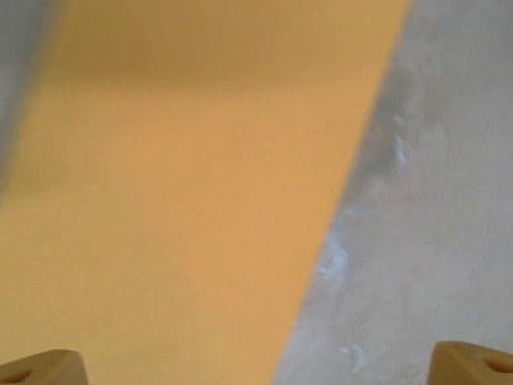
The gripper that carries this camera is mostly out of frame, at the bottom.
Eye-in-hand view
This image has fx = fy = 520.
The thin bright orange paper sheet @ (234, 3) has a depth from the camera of 0.143 metres.
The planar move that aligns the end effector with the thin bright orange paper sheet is 0.005 metres left and 0.053 metres up.
